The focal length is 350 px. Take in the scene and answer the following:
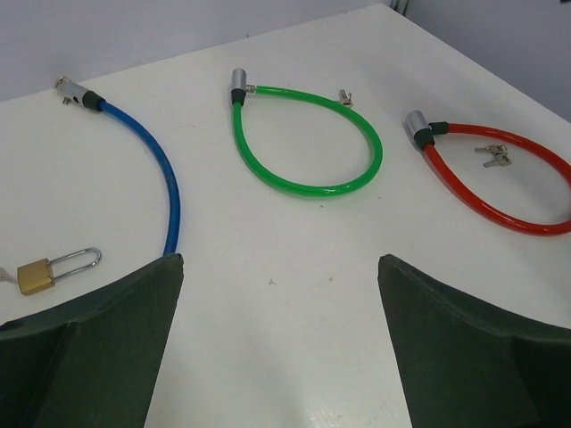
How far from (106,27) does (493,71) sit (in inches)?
26.22

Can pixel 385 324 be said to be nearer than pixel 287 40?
Yes

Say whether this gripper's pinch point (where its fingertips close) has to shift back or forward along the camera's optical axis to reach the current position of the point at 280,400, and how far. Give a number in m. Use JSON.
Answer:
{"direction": "forward", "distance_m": 0.141}

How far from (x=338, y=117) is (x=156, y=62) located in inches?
12.20

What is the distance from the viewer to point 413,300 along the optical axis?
11.1 cm

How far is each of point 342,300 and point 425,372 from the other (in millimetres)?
246

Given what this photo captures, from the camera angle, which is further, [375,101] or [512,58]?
[512,58]

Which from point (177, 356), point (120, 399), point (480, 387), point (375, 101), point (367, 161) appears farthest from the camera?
point (375, 101)

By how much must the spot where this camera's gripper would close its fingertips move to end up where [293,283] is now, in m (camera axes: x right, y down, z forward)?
(0.009, 0.047, 0.202)

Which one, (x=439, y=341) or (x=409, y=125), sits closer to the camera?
(x=439, y=341)

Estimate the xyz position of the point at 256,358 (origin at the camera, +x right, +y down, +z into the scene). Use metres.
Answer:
(-0.028, 0.125, 0.309)

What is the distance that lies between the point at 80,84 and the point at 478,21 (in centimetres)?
69.8

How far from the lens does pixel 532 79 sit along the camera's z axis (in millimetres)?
600

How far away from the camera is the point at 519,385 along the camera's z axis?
0.202 feet

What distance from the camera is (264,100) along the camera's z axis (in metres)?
0.517

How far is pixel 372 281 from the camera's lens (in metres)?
0.358

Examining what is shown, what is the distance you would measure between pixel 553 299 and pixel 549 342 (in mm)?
385

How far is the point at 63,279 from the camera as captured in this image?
34.0 centimetres

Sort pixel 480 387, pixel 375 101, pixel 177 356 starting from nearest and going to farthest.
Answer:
pixel 480 387, pixel 177 356, pixel 375 101

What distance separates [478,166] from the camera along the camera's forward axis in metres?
0.464

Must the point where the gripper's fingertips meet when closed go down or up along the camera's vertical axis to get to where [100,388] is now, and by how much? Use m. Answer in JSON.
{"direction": "down", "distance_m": 0.023}

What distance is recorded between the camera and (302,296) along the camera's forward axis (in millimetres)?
344

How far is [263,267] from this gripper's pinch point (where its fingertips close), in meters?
0.214

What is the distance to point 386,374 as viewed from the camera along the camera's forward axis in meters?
0.307

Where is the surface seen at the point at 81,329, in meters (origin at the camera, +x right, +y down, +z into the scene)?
(-0.046, 0.025, 0.076)

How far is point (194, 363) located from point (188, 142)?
0.281 meters

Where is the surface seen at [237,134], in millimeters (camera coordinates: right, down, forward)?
(-67, -112, 459)
